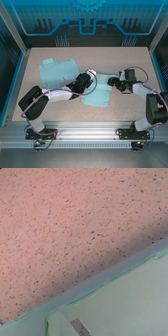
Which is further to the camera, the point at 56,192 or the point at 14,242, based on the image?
the point at 56,192

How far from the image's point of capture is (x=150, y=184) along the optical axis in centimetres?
30.4

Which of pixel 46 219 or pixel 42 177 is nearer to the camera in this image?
pixel 46 219

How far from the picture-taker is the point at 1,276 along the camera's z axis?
0.994ft

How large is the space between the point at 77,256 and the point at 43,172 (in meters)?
0.178

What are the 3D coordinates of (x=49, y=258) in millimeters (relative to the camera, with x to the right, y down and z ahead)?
(-40, 8, 293)

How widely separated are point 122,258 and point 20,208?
178 millimetres

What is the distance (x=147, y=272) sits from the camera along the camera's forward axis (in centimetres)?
13.9

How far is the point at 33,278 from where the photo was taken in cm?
28.5

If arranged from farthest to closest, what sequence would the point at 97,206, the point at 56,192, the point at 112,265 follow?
the point at 56,192, the point at 97,206, the point at 112,265

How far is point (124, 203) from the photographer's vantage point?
0.301 metres

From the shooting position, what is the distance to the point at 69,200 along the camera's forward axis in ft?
1.108

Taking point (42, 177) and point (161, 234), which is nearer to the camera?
point (161, 234)

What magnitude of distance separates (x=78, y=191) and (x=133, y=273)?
0.739ft

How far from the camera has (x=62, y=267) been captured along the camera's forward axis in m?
0.280

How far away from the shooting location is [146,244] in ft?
0.859

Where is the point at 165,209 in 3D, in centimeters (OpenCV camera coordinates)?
(8.2, -4.2, 27.7)

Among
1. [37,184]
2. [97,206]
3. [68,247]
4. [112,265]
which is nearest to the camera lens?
[112,265]

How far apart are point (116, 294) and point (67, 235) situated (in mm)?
178

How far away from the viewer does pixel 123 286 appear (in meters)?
0.136

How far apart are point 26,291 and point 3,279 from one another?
0.133 feet

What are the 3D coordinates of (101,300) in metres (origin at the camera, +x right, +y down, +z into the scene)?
(0.008, 0.024, 0.131)
